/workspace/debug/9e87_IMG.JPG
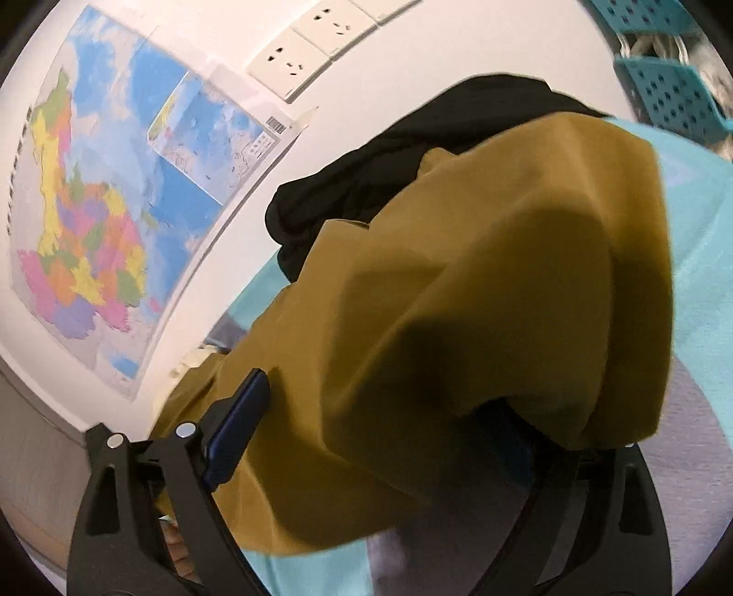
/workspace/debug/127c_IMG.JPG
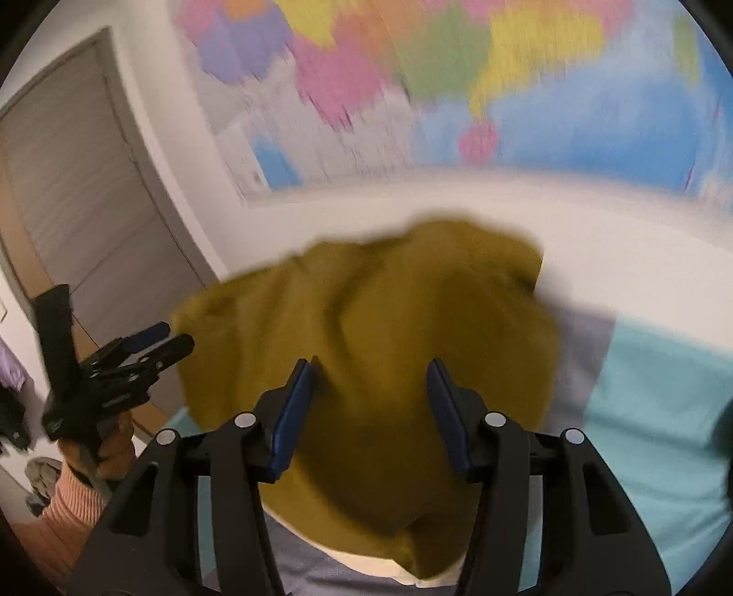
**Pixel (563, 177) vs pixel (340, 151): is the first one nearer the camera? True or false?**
true

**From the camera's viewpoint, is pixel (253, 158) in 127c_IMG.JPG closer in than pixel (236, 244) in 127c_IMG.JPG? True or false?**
true

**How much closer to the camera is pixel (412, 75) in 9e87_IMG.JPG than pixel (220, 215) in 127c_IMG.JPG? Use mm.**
455 mm

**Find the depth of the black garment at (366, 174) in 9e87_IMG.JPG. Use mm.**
269 mm

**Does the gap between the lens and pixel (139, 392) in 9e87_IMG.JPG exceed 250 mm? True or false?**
true

